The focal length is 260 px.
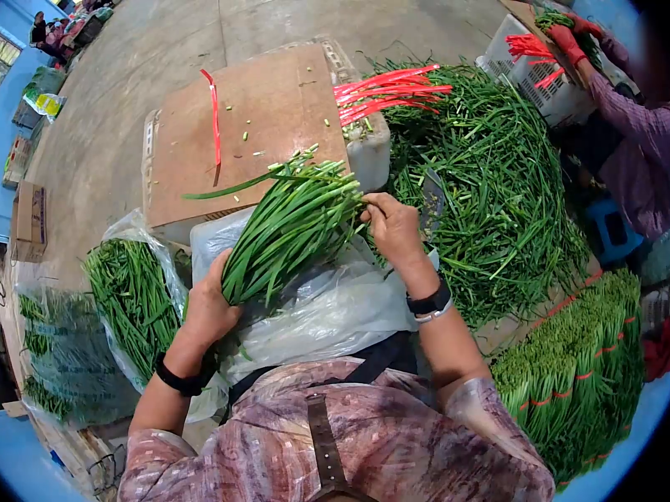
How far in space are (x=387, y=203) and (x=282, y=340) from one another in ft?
0.793

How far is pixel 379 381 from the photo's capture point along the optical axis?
33.4 cm

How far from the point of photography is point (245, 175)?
0.448 meters

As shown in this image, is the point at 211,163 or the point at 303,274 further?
the point at 211,163

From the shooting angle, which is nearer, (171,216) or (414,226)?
(414,226)

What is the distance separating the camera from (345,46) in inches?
33.80

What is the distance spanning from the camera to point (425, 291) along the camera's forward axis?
327 millimetres

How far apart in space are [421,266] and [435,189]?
36.0cm

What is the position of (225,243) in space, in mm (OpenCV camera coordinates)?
(-170, -10, 377)

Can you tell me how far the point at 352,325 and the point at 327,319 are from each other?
3.7cm

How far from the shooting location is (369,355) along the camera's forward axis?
0.355 meters

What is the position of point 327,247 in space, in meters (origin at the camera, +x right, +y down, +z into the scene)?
(-0.011, -0.006, 0.373)

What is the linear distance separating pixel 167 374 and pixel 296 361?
0.191m

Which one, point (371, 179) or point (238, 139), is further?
point (371, 179)

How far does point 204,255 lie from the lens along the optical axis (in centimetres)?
37.4

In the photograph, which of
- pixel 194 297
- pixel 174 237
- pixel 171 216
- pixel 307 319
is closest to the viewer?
pixel 194 297

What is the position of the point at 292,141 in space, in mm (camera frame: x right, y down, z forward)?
(-78, -205, 448)

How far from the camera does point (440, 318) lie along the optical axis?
315 millimetres

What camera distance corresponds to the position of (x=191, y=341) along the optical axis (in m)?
0.284

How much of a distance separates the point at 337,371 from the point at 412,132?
646 mm

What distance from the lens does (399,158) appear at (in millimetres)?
640

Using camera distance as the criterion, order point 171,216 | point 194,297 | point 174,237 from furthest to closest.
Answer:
point 174,237 > point 171,216 > point 194,297

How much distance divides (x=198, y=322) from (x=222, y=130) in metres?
0.388
